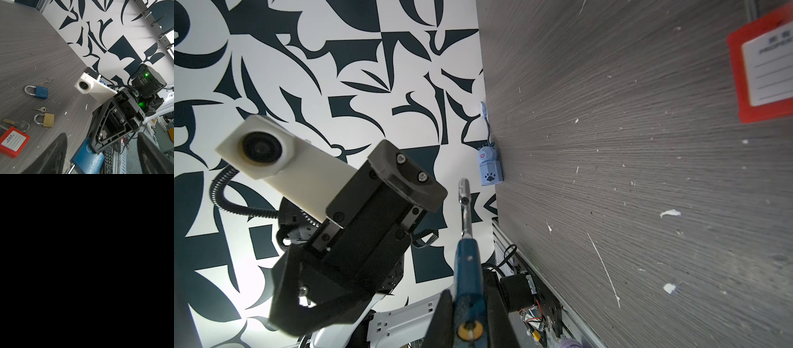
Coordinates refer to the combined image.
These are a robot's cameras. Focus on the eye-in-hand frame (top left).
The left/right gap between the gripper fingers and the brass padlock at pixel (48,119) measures 15.0 centimetres left.
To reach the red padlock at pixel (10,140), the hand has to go left.
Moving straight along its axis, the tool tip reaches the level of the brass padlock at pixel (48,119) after 14.6 centimetres.
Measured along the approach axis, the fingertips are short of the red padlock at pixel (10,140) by 6.8 centimetres.
